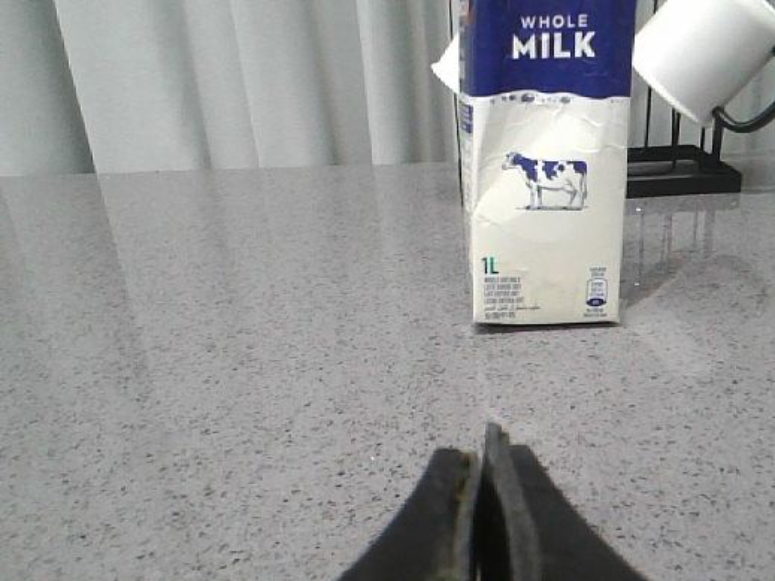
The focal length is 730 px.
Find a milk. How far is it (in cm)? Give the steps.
Position in the image: (545, 63)
Opposite edges: (461, 158), (627, 164)
Size in pixels = √((627 − 461)² + (164 − 158)²) = 166 px
Physical size ≈ 7.5 cm
Distance from the camera = focal length × physical size ÷ size in pixels = 730 × 7.5 ÷ 166 = 33.0 cm
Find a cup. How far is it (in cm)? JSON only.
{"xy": [702, 48], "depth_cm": 51.4}
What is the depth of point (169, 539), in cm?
23.4
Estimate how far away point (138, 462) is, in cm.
27.5
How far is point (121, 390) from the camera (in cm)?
32.8
